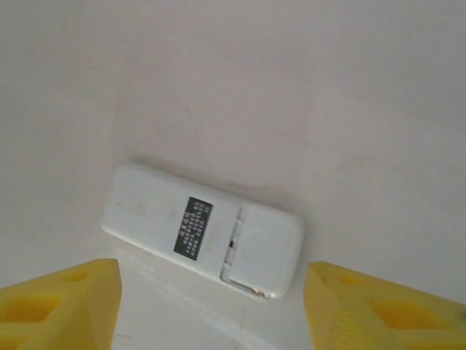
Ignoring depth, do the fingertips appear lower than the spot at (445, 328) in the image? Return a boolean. false
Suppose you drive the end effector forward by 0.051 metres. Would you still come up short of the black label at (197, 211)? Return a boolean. true
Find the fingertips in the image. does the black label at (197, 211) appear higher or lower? higher
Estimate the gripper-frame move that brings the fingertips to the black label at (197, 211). 0.009 metres to the left, then 0.058 metres down, then 0.109 metres forward
